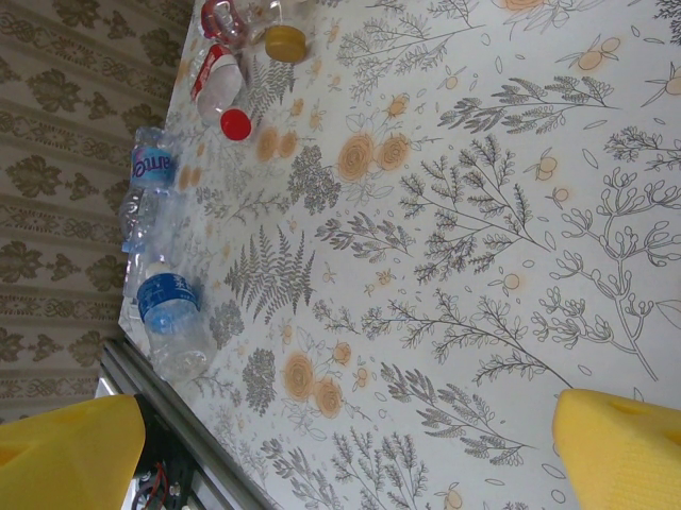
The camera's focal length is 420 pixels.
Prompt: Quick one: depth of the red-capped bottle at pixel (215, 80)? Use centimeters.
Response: The depth is 50.9 centimeters.

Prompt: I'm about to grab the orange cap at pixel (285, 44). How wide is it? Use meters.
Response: roughly 0.041 meters

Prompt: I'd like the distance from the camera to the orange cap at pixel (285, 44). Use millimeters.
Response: I'd estimate 410 millimeters.

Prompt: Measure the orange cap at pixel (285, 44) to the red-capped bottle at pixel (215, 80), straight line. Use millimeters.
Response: Roughly 140 millimeters in a straight line.

